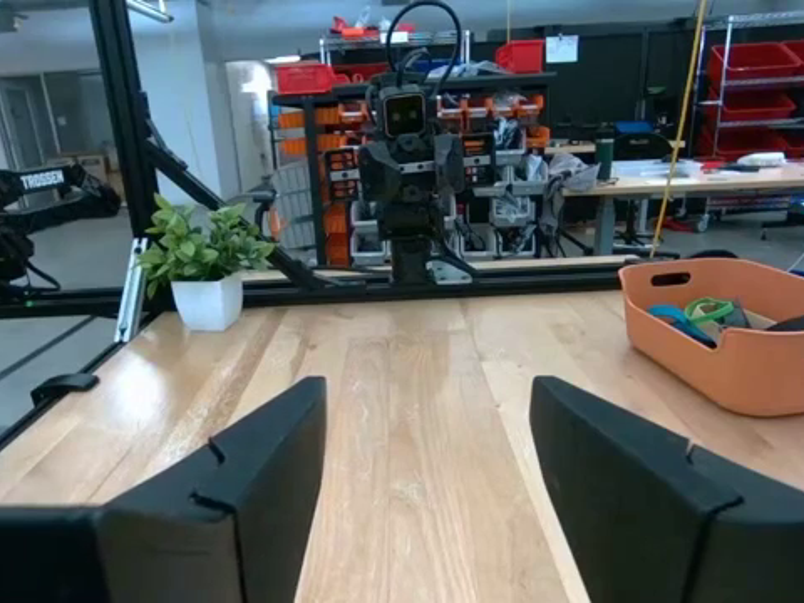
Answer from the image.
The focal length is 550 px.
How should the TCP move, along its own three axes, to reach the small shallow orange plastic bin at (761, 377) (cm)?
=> 28.1cm right, 13.9cm down and 26.8cm forward.
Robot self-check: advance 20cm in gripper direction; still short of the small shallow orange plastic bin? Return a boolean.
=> True
